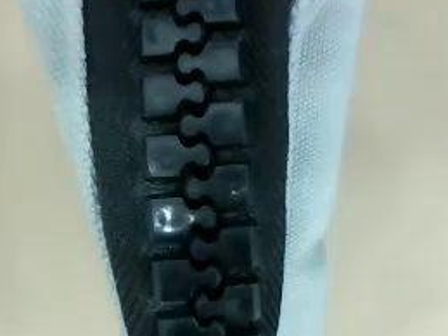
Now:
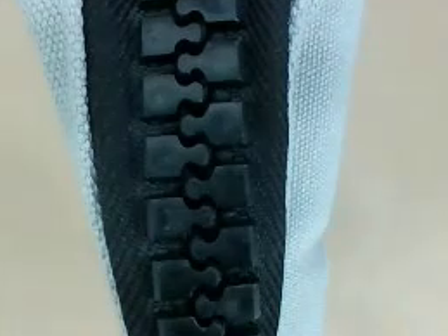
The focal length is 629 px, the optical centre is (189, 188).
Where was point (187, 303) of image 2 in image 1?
on the gripper
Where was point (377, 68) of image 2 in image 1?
out of view
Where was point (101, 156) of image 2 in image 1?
on the gripper
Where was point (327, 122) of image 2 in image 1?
on the gripper
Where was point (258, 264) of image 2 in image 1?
on the gripper
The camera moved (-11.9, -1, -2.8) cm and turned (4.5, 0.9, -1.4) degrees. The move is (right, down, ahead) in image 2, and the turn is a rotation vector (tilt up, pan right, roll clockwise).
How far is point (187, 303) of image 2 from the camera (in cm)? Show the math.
Same point in image 1: it moves with the camera, so can't triangulate
Depth ≈ 8.1 cm
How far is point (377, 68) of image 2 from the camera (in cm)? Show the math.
Same point in image 1: out of view, so can't triangulate
Depth ≈ 32.3 cm
